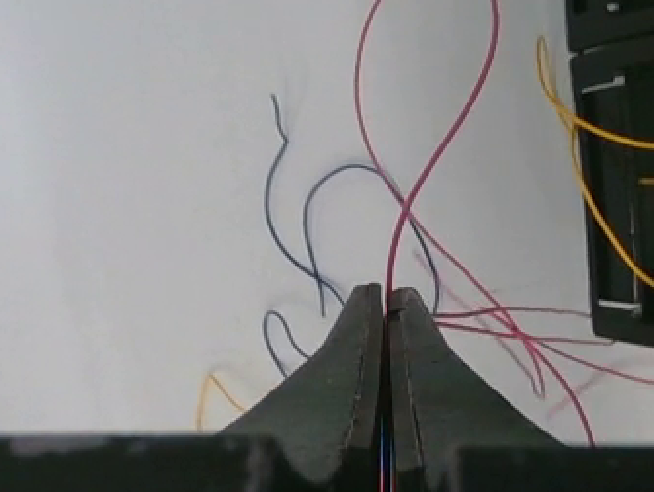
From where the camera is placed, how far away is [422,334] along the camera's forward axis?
114 mm

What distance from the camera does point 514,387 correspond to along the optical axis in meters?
0.439

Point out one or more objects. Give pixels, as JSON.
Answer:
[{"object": "red cable", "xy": [428, 71]}]

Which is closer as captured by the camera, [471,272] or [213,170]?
[471,272]

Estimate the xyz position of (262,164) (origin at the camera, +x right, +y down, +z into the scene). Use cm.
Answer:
(-4.1, -5.3, 50.5)

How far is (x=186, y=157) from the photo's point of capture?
535 millimetres

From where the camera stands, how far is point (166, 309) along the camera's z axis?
56.1cm

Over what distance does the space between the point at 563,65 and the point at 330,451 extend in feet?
1.216

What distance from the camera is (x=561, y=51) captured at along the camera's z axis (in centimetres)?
40.0

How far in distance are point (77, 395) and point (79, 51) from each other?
0.863 feet

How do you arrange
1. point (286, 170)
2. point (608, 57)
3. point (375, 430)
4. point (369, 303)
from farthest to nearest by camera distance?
point (286, 170) > point (608, 57) > point (369, 303) > point (375, 430)

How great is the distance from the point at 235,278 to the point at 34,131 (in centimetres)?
21.3

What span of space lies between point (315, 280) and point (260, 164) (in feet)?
0.275

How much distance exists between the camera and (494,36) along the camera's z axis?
0.417 metres

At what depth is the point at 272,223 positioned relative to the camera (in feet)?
1.663

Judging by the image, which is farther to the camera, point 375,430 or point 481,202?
point 481,202

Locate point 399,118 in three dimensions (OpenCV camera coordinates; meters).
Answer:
(0.044, -0.077, 0.453)

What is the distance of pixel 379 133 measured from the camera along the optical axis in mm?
460
